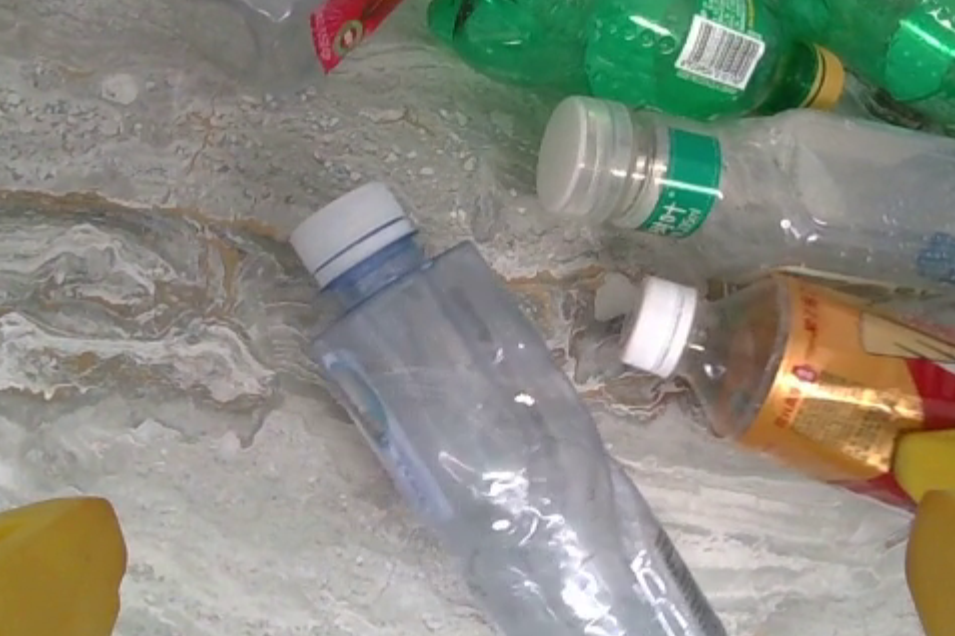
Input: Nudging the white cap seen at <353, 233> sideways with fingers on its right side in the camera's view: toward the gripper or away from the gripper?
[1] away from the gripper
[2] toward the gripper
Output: [1]
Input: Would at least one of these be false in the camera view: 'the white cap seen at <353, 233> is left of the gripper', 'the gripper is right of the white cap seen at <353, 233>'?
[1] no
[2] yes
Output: [1]
